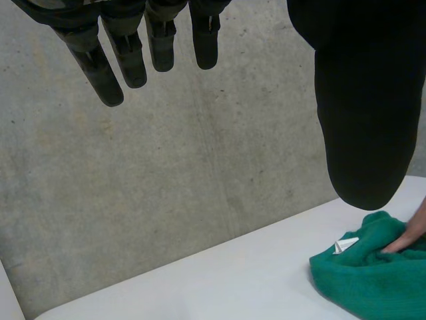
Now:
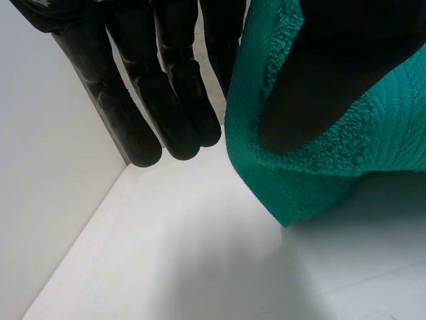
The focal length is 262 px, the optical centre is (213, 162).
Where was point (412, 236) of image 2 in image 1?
out of view
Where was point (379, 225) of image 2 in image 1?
out of view
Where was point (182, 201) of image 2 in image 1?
out of view
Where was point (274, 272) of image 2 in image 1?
out of view
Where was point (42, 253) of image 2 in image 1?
out of view
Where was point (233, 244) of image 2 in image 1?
out of view
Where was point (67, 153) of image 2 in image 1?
out of view
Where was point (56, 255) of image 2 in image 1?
out of view
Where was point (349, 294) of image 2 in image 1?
out of view
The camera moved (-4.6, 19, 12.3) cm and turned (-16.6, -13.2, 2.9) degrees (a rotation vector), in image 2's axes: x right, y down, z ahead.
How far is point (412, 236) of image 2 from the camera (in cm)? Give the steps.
Same point in image 1: out of view, so can't triangulate
Depth by eye ≈ 17.0 cm
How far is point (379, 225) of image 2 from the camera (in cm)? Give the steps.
Same point in image 1: out of view, so can't triangulate
Depth by eye ≈ 18.9 cm
